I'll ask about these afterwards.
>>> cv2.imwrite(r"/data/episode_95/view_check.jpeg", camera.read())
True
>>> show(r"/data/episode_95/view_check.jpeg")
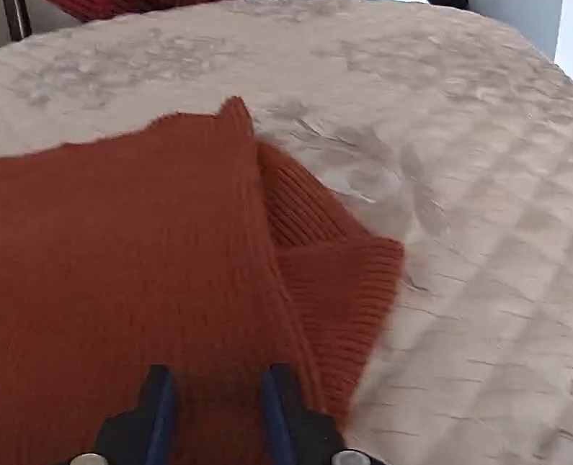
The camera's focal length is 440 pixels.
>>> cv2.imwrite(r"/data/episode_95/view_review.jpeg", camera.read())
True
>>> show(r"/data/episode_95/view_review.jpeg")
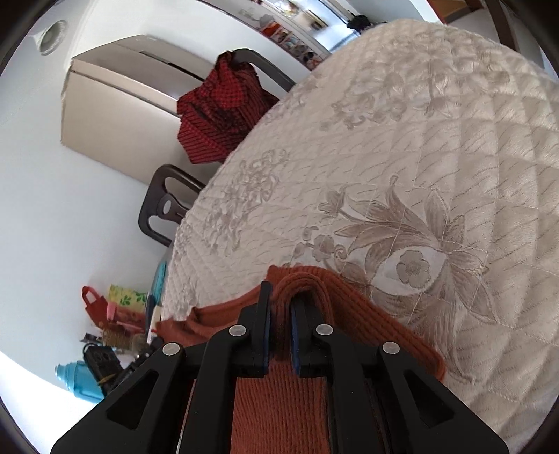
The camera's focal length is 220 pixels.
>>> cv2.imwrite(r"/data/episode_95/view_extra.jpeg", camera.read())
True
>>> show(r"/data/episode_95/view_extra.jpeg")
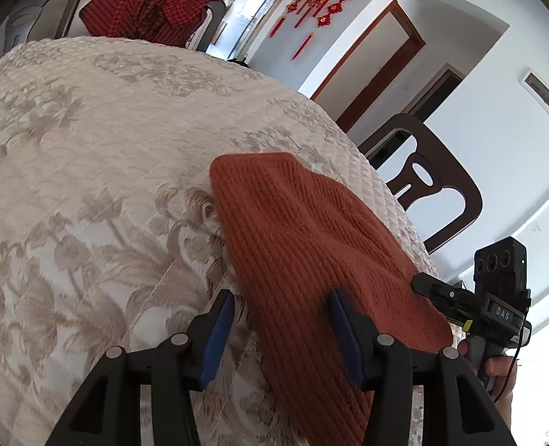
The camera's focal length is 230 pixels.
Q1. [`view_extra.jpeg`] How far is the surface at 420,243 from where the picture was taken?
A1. 14.4 inches.

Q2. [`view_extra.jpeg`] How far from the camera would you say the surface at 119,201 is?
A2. 4.9 inches.

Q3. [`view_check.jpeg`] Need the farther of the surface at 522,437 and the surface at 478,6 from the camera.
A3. The surface at 478,6.

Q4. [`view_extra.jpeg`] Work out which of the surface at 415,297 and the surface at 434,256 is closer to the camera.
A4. The surface at 415,297.

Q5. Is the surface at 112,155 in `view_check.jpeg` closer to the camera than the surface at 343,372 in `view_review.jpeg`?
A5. Nope.

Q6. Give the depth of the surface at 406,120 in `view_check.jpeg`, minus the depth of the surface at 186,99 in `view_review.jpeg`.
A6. -12.8 inches.

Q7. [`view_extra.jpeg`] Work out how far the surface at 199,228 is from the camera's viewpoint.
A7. 5.8 inches.

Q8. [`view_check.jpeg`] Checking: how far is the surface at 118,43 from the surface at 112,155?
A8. 11.2 inches.

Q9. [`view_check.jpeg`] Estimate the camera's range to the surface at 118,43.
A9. 17.1 inches.

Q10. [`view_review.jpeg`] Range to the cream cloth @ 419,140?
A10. 4.6 inches.

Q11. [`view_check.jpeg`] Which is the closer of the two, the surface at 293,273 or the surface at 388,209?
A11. The surface at 293,273.

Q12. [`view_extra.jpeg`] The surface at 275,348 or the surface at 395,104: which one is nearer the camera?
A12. The surface at 275,348.

